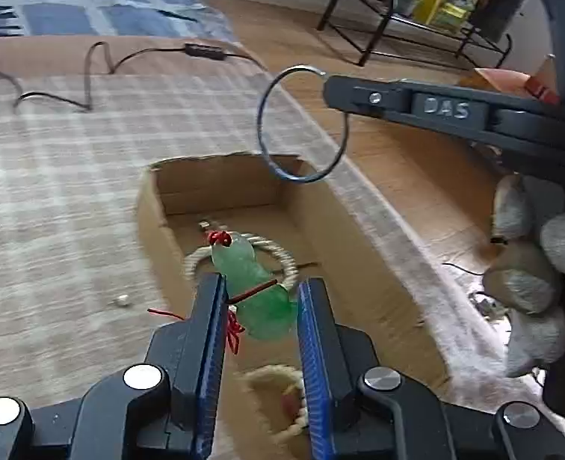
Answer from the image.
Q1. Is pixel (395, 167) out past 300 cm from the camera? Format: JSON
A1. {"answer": false}

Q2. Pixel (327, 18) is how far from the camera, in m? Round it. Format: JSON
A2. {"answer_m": 1.99}

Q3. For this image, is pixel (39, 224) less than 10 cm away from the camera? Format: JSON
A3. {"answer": false}

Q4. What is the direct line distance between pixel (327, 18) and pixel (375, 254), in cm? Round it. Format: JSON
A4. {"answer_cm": 189}

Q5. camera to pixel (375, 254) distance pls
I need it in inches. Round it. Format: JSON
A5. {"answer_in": 16}

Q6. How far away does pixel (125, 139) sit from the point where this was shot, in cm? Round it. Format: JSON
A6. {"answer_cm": 46}

